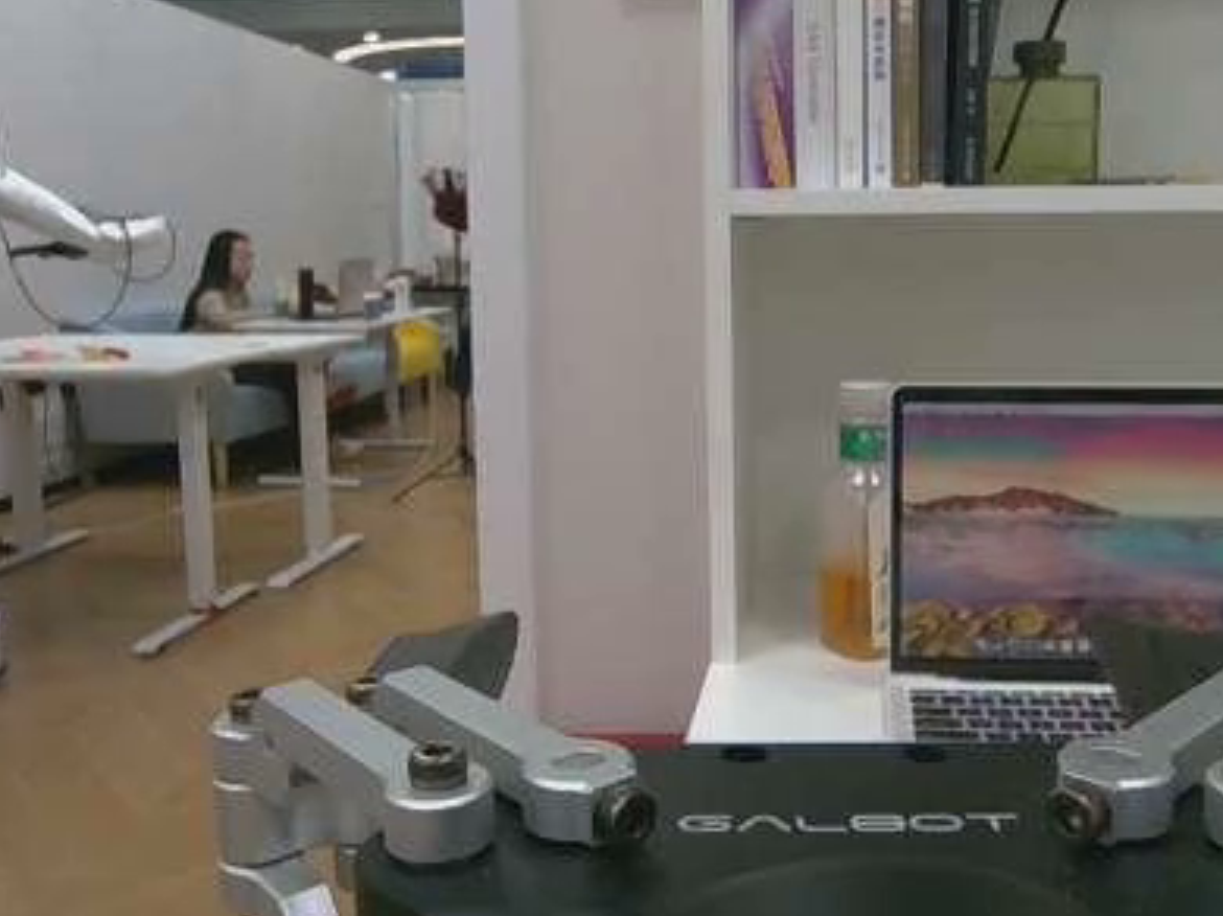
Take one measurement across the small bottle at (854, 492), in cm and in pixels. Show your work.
Real span ≈ 20.3 cm
Edges: (854, 384), (854, 657)
Span in the image = 657 - 384 = 273 px
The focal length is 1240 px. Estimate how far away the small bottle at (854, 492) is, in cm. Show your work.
Depth = focal length · real span / span in the image = 1240 · 20.3 / 273 = 92.2 cm
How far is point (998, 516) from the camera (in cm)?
82.6
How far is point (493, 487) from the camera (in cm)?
116.5
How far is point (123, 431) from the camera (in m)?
5.12
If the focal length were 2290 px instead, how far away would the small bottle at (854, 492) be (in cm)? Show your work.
Depth = focal length · real span / span in the image = 2290 · 20.3 / 273 = 170.3 cm
